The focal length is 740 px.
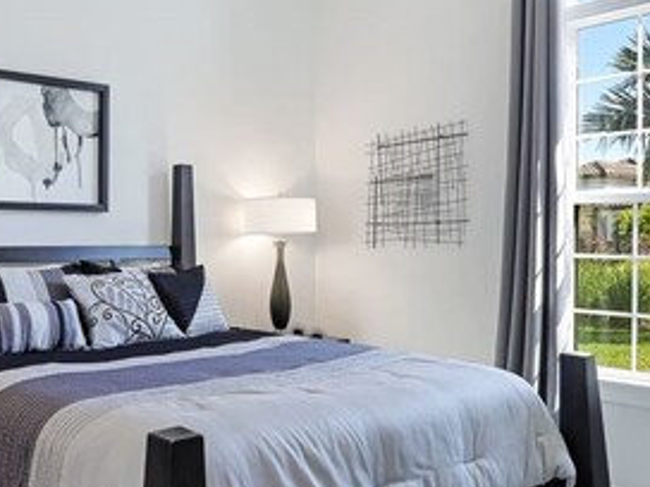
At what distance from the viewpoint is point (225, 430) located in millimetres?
1680

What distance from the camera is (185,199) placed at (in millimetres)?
4107

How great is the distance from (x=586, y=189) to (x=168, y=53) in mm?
2322

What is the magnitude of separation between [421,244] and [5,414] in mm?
2796

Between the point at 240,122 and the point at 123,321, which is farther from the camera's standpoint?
the point at 240,122

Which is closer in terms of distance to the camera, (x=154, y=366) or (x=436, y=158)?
(x=154, y=366)

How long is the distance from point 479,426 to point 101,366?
1217 mm

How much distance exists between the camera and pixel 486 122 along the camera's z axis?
4.10m

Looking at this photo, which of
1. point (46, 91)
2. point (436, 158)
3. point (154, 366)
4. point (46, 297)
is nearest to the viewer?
point (154, 366)

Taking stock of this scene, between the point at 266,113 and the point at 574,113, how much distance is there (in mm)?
1790

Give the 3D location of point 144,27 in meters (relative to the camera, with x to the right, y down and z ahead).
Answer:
(-1.02, -1.22, 4.06)

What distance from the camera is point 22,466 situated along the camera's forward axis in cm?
189

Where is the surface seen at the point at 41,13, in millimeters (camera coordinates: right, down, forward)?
(-1448, -1180, 3589)

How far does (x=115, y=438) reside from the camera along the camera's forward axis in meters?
1.68

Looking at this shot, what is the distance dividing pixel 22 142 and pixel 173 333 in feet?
4.10

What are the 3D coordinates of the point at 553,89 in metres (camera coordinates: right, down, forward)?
(1.02, -0.72, 3.68)

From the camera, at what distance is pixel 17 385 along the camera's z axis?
2.18 metres

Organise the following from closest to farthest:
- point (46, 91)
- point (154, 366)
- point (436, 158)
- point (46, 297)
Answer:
1. point (154, 366)
2. point (46, 297)
3. point (46, 91)
4. point (436, 158)

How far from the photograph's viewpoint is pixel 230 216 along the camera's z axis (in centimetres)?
454

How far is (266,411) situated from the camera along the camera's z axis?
182 cm

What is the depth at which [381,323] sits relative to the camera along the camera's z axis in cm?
461

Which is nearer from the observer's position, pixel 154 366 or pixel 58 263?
pixel 154 366

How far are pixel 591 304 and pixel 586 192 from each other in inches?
21.5
